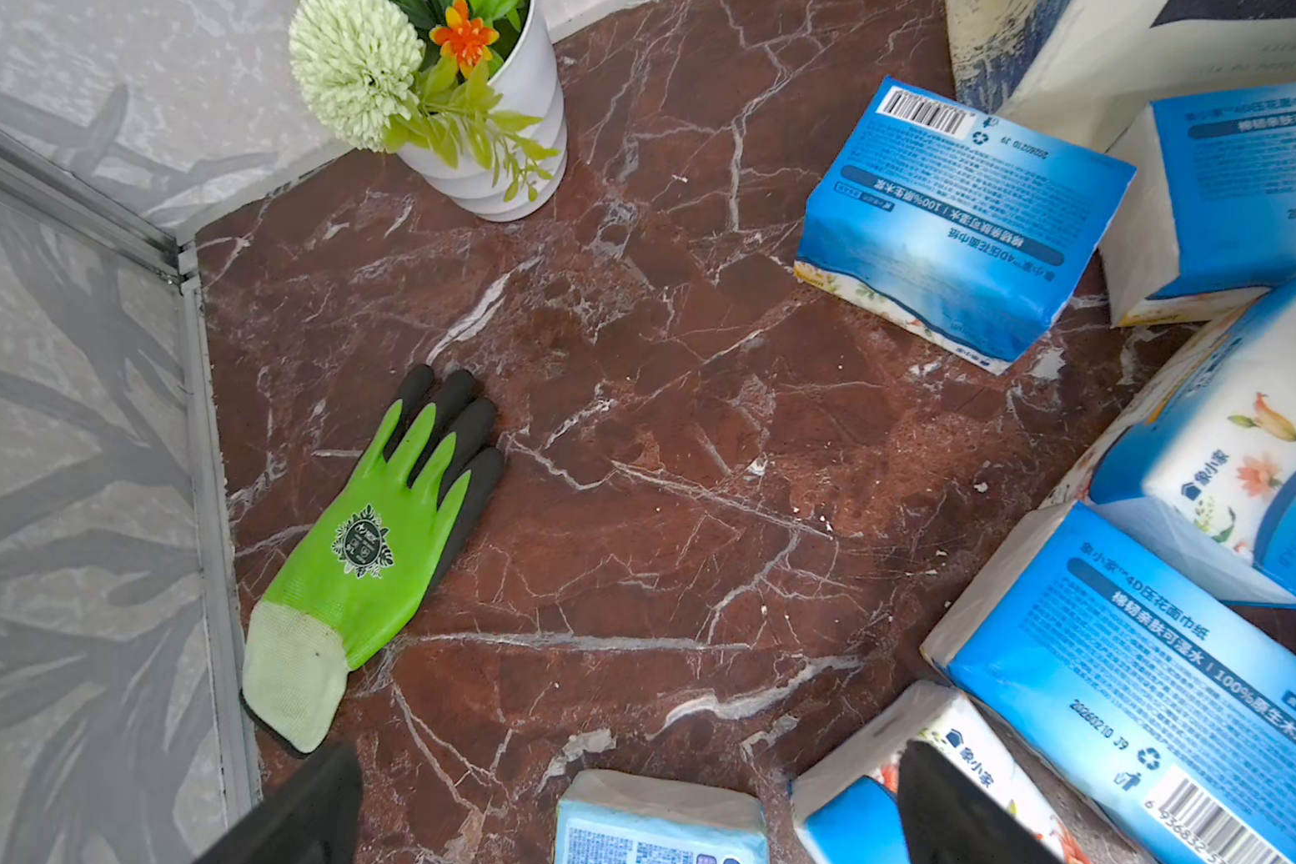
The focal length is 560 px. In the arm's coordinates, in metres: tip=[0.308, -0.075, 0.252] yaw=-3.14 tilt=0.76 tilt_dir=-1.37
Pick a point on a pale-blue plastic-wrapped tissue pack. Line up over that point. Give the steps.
Pale-blue plastic-wrapped tissue pack: at (662, 857)
Spot straight below the gripper: (714, 667)
Error right in the picture: about -0.023 m
Error up in the picture: about -0.074 m
Picture right, in the arm's axes = (cos(yaw), sin(yaw)) = (cos(-3.14), sin(-3.14)) = (-1.000, -0.002)
Picture up, in the arm's axes = (-sin(yaw), cos(yaw)) = (0.002, -1.000)
Move = error right * picture right + error up * picture up = -0.023 * (-1.000, -0.002) + (-0.074) * (0.002, -1.000) = (0.023, 0.074) m
Goal = tip + move = (0.308, -0.075) + (0.023, 0.074) = (0.331, -0.001) m
Distance to move = sqrt(0.023^2 + 0.074^2) = 0.077 m
Lined up before moving (within 0.02 m)? 0.077 >= 0.02, so no
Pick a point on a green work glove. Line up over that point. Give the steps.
Green work glove: at (350, 586)
Spot straight below the gripper: (714, 667)
Error right in the picture: about -0.231 m
Error up in the picture: about 0.045 m
Picture right, in the arm's axes = (cos(yaw), sin(yaw)) = (cos(-3.14), sin(-3.14)) = (-1.000, -0.002)
Picture up, in the arm's axes = (-sin(yaw), cos(yaw)) = (0.002, -1.000)
Move = error right * picture right + error up * picture up = -0.231 * (-1.000, -0.002) + 0.045 * (0.002, -1.000) = (0.231, -0.045) m
Goal = tip + move = (0.308, -0.075) + (0.231, -0.045) = (0.539, -0.120) m
Distance to move = sqrt(0.231^2 + (-0.045)^2) = 0.235 m
Lined up before moving (within 0.02 m)? 0.235 >= 0.02, so no
